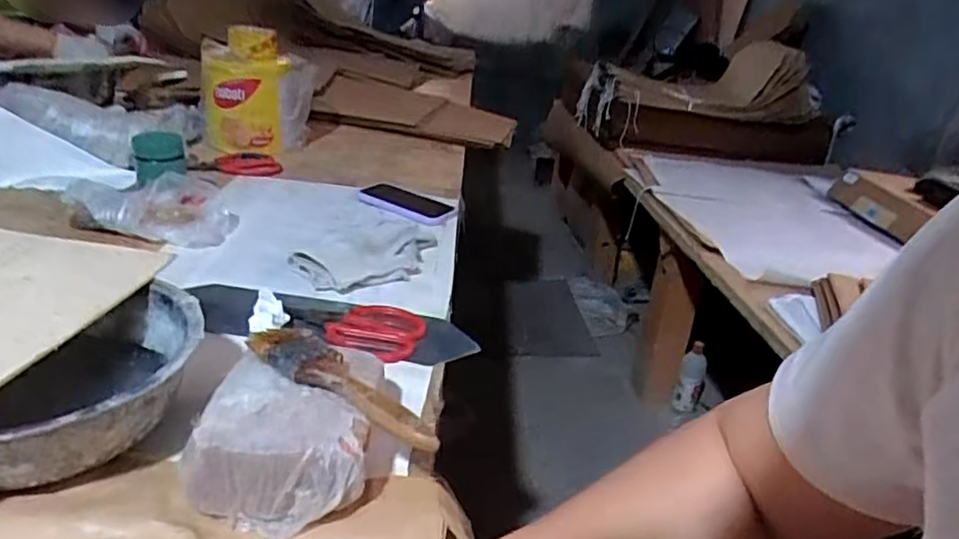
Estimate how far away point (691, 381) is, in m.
1.619
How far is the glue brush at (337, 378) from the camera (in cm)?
46.6
